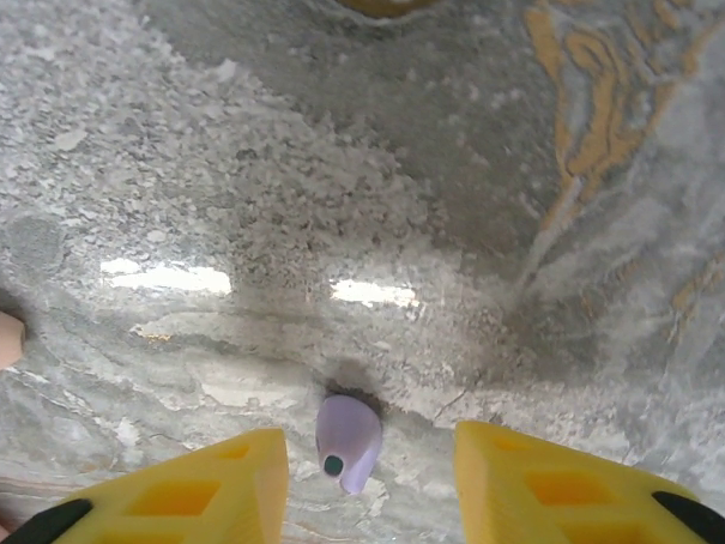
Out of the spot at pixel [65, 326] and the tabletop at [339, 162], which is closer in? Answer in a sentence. The closer one is the tabletop at [339, 162].
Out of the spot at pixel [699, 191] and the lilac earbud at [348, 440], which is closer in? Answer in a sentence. The closer one is the spot at pixel [699, 191].
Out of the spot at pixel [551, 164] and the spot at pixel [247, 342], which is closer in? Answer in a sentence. The closer one is the spot at pixel [551, 164].
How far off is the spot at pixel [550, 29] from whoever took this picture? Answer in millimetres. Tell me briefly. Estimated at 65 mm.
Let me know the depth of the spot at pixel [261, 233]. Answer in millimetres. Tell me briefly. Estimated at 84 mm.
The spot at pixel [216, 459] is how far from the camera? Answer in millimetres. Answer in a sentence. That's 77 mm.
